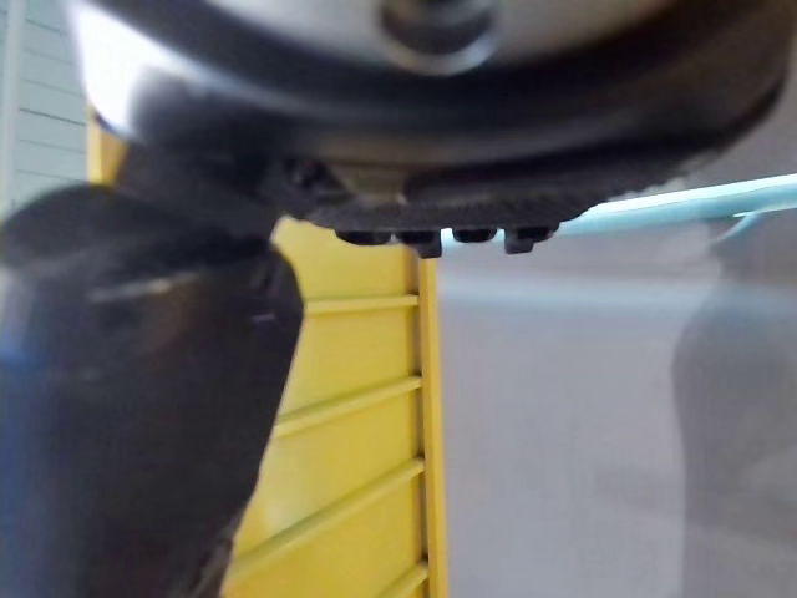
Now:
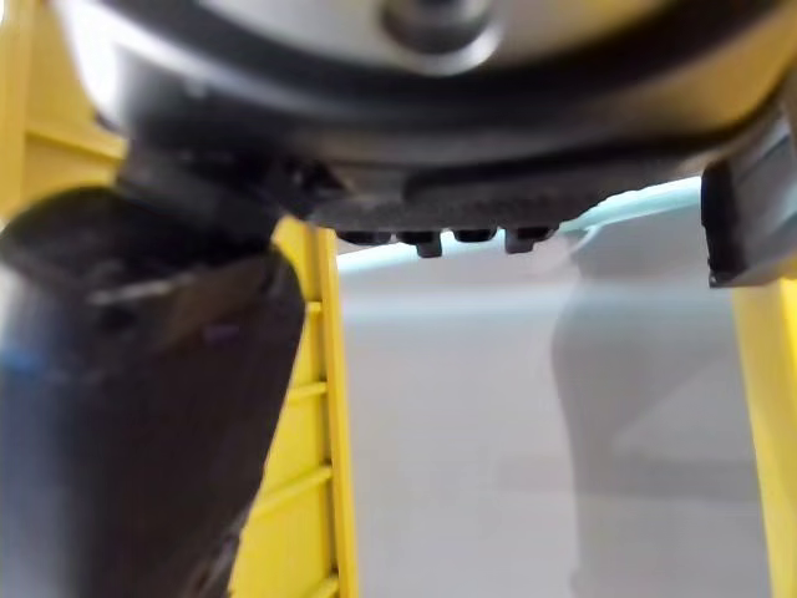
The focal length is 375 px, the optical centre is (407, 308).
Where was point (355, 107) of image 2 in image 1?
on the gripper
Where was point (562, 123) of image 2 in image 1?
on the gripper
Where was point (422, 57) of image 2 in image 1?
moved
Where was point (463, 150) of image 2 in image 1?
on the gripper
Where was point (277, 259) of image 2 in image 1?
on the gripper
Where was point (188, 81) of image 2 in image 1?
moved
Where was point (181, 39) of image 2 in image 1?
moved
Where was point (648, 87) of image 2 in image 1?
moved
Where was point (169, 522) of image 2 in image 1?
on the gripper
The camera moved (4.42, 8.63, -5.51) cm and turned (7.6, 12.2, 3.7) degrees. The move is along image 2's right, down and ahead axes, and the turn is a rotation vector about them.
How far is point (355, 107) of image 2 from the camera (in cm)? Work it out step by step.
In image 1: it moves with the camera, so can't triangulate
Depth by eye ~ 4.9 cm
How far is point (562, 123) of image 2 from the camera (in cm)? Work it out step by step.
In image 1: it moves with the camera, so can't triangulate
Depth by eye ~ 5.3 cm
